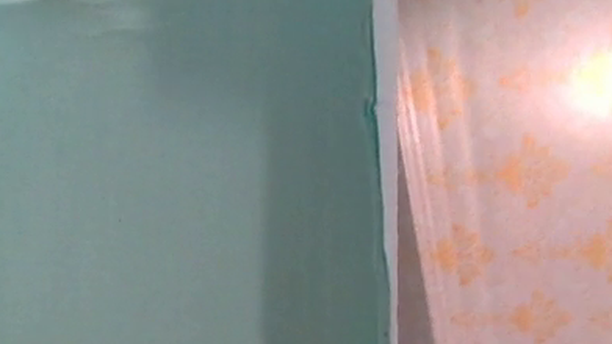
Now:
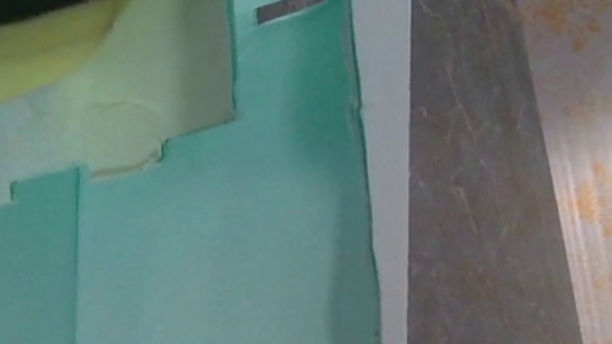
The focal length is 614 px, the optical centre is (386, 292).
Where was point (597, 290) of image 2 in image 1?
[431, 186]
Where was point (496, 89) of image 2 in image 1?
out of view
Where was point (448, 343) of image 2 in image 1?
hidden
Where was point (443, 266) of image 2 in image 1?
hidden
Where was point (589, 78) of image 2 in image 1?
out of view
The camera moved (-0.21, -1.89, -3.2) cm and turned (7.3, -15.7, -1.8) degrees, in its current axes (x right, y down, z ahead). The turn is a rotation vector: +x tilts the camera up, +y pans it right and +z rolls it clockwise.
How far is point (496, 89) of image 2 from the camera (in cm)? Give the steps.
Match in image 1: out of view, so can't triangulate
Estimated depth ≈ 39.1 cm
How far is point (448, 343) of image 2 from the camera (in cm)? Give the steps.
Match in image 1: hidden, so can't triangulate
Estimated depth ≈ 32.9 cm
